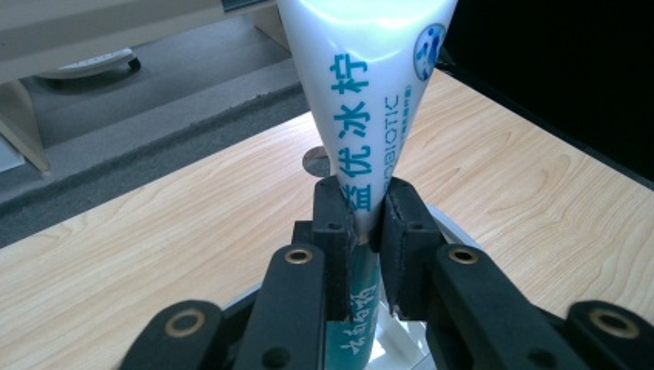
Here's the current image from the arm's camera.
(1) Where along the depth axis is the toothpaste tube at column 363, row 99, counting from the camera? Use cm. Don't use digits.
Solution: Seven centimetres
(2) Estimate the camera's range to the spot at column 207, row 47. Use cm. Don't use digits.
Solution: One hundred seventy-six centimetres
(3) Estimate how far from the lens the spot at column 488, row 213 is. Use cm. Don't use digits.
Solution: Thirty-three centimetres
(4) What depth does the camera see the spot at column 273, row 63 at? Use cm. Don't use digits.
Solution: One hundred sixty-five centimetres
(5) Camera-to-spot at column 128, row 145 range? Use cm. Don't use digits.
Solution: One hundred twenty-eight centimetres
